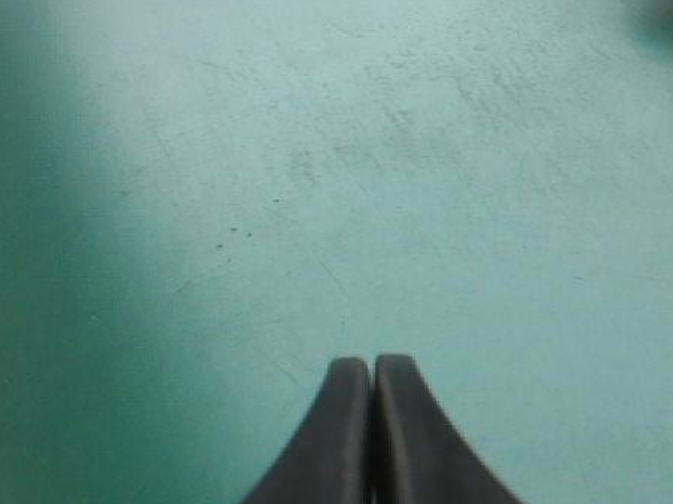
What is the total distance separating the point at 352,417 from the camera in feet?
0.315

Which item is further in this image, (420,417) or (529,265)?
(529,265)

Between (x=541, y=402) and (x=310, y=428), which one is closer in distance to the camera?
(x=310, y=428)

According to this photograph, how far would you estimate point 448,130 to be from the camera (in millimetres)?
439

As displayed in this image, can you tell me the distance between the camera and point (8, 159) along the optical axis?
0.476 m

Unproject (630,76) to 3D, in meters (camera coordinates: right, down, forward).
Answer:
(0.185, -0.111, 0.453)

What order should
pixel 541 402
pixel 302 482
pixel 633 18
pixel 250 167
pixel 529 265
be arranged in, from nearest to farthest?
pixel 302 482 → pixel 541 402 → pixel 529 265 → pixel 250 167 → pixel 633 18

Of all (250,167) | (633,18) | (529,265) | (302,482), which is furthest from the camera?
(633,18)

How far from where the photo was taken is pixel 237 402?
12.77 inches

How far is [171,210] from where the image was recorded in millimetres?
421

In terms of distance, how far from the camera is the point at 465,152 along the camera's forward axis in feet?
1.387

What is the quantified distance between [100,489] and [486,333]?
6.81 inches

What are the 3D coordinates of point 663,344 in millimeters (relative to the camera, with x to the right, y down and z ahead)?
(140, 40, 315)

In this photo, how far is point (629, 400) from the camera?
299 millimetres

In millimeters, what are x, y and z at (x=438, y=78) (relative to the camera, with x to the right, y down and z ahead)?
(68, -116, 481)

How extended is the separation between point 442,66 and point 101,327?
276 millimetres

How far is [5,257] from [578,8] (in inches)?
16.19

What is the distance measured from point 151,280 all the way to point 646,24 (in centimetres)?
36.9

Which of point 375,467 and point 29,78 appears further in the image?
point 29,78

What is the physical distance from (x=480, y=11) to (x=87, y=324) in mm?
355

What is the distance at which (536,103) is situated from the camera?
447 mm

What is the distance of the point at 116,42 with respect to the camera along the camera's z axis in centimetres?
57.0

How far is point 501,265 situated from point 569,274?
32mm
